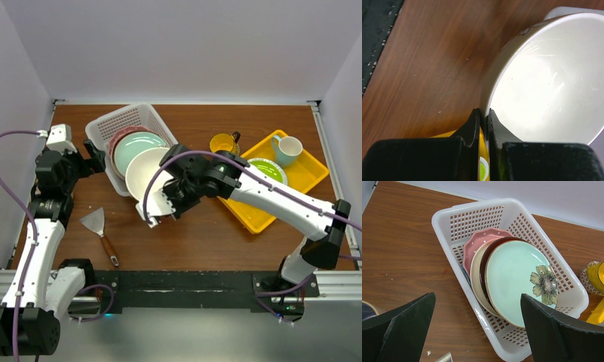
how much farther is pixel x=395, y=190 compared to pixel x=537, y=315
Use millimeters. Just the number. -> 344
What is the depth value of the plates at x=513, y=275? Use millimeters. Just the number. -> 331
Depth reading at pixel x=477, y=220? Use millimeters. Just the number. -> 402
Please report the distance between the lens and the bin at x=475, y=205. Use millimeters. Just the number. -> 364
